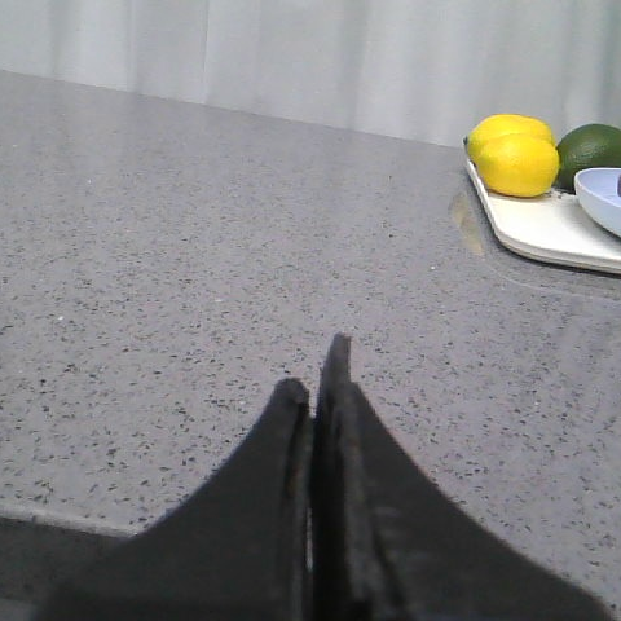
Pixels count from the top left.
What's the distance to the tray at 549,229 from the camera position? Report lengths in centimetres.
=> Maybe 50.1 cm.
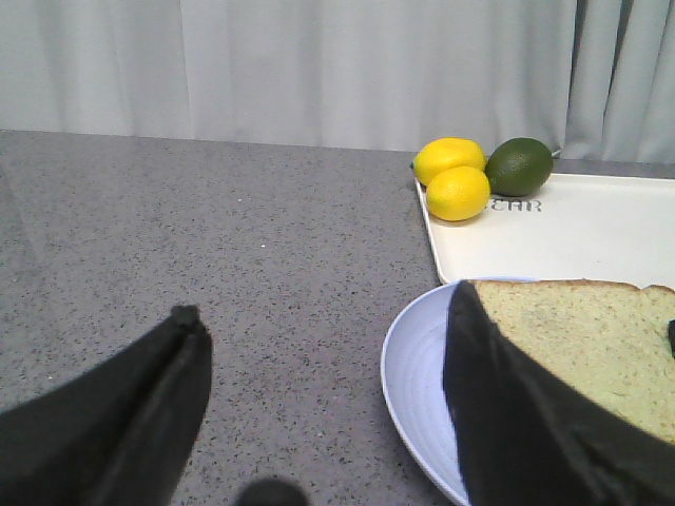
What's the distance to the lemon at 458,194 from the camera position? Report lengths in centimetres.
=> Maybe 52.5 cm.
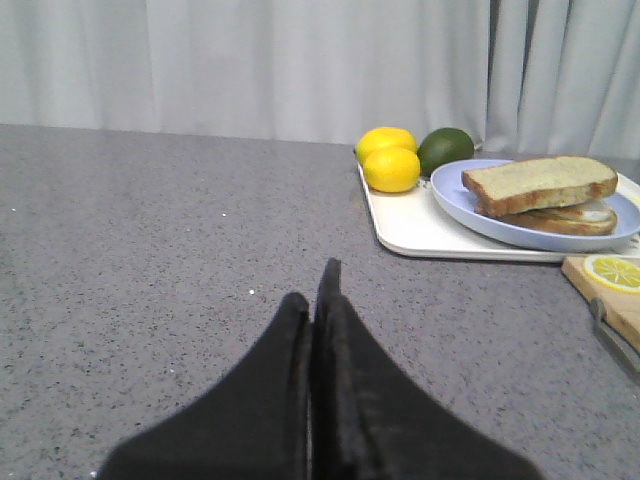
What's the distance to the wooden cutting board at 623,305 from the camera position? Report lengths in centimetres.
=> Maybe 39.8 cm.
